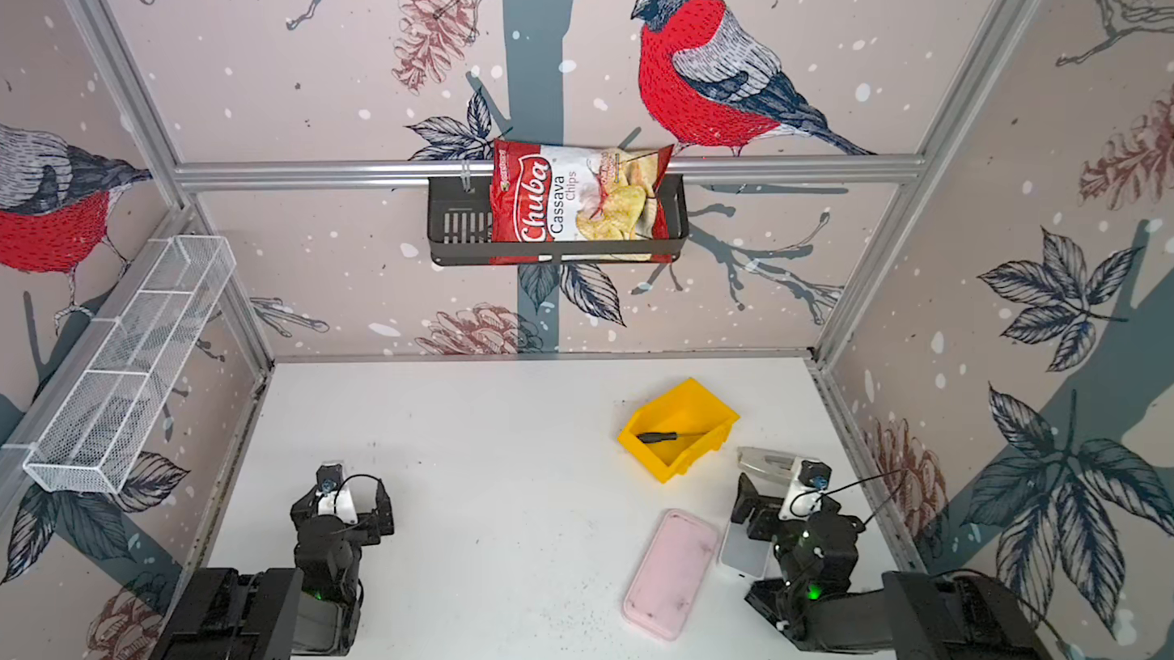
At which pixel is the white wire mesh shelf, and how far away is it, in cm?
(93, 444), 70.8 cm
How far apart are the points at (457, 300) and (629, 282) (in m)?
0.341
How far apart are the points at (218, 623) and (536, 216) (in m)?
0.677
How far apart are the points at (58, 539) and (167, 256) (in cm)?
42.4
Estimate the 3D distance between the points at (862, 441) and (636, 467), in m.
0.473
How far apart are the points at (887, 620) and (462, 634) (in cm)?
55.7
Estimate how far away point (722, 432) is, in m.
1.025
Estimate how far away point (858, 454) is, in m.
1.135
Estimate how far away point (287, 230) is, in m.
1.057
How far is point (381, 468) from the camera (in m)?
1.062
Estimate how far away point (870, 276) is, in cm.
110.0
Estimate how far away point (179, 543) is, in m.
0.988
